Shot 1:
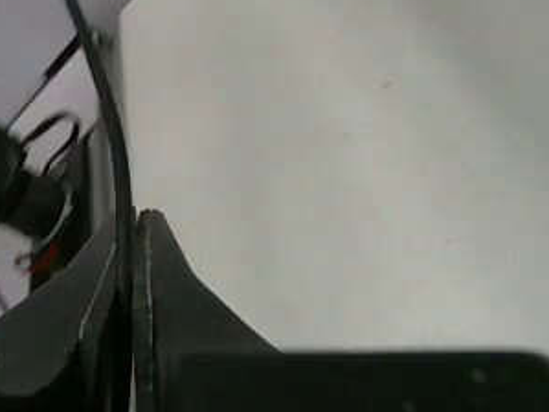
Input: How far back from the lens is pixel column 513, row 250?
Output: 0.352 m
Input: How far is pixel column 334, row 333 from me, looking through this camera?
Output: 0.404 m
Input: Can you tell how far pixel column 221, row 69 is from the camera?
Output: 0.619 m
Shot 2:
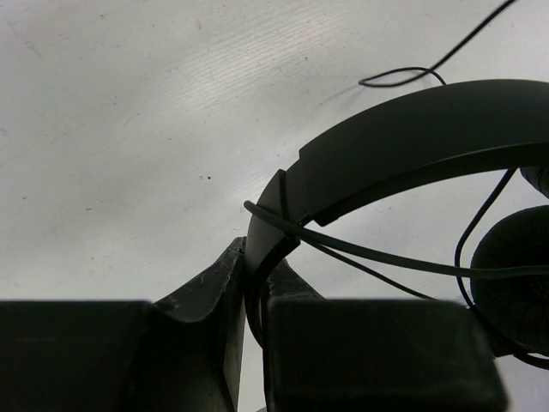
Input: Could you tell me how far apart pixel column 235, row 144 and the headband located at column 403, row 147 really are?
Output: 0.227 m
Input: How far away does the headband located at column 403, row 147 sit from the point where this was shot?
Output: 0.071 m
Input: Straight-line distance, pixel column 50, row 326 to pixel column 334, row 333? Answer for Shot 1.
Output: 0.330 m
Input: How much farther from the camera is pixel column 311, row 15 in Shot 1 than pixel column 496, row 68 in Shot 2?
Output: 0.245 m
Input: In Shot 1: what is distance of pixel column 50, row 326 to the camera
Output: 0.083 m
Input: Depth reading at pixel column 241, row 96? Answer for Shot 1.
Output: 0.577 m
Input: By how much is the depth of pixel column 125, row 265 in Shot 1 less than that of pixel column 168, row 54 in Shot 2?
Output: 0.152 m
